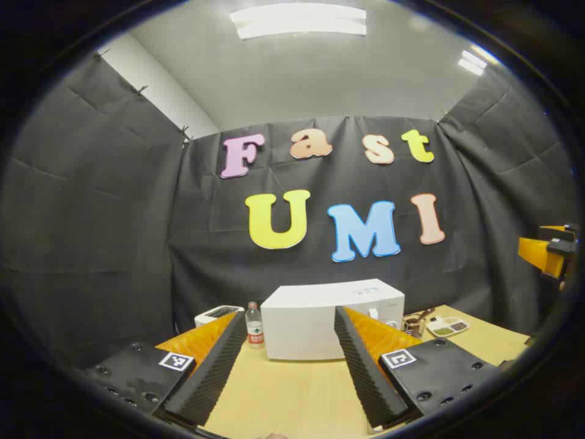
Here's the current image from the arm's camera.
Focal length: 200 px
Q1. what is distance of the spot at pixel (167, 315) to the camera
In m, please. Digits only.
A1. 0.802

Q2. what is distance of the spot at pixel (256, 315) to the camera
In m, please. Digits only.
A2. 0.668

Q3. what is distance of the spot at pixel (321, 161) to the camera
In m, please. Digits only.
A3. 1.107

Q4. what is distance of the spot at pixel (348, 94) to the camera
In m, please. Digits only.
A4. 1.924

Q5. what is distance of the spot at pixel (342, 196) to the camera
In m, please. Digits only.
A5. 1.032

